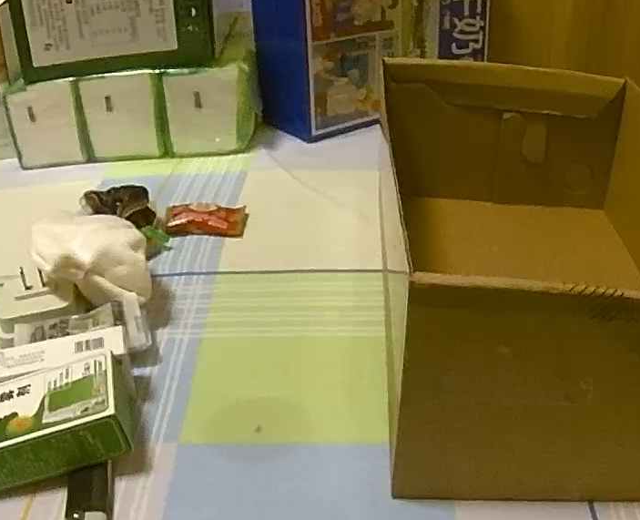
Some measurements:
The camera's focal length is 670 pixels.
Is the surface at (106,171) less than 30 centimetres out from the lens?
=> no
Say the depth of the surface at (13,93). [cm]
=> 64.9 centimetres
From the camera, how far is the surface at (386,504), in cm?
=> 32.6 centimetres
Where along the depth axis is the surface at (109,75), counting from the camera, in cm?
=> 64.6 centimetres
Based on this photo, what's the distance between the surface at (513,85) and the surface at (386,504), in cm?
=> 36.7 centimetres
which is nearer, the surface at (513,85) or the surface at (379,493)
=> the surface at (379,493)
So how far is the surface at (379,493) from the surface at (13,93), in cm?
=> 55.7 centimetres
